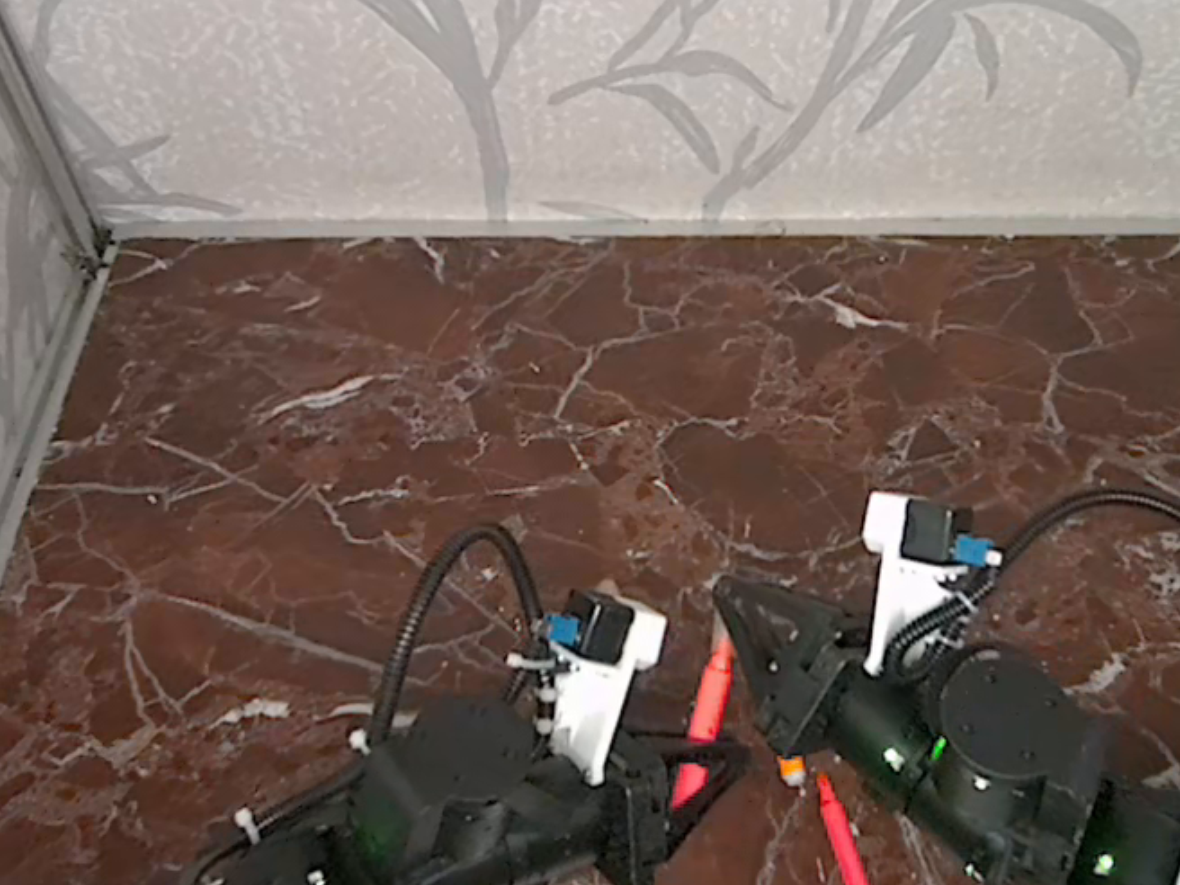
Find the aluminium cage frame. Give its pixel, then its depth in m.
(76, 207), 1.226 m
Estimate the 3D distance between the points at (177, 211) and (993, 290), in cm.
77.1
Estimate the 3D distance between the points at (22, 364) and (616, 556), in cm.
57.4
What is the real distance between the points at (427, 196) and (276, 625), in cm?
45.1
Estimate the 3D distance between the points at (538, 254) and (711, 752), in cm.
60.7
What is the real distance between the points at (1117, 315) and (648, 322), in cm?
41.8
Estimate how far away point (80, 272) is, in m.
1.26
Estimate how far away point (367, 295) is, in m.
1.20
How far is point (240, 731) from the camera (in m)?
0.93
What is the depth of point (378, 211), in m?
1.26
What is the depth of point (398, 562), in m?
1.02
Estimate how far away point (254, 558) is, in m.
1.02
